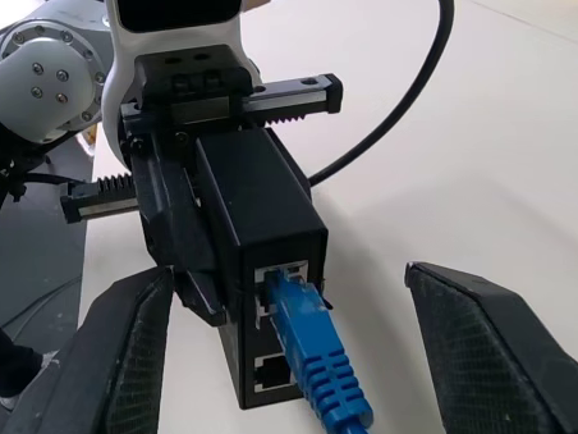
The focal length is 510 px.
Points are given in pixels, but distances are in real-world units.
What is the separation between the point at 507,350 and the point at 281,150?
0.268 ft

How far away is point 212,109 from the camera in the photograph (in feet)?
0.53

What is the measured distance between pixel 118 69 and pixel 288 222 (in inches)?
3.75

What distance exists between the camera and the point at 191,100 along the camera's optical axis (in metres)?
0.15

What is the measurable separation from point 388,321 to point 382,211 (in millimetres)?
78

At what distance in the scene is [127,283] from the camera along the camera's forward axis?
3.69 inches

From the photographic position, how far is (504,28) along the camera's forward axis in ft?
1.43

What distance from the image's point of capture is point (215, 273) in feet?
0.40

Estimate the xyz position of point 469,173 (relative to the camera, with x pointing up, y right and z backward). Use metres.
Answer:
(0.025, 0.105, -0.306)

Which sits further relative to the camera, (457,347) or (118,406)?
(457,347)

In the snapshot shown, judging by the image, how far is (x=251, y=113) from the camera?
0.552 ft

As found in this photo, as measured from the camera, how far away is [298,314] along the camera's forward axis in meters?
0.10

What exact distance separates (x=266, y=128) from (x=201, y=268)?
0.04 meters

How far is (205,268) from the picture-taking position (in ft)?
0.40

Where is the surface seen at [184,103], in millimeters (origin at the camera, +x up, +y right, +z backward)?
(35, -32, -155)

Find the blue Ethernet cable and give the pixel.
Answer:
(322, 357)

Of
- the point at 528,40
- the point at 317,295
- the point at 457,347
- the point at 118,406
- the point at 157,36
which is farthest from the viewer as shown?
the point at 528,40

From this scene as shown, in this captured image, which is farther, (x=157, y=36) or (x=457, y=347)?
(x=157, y=36)
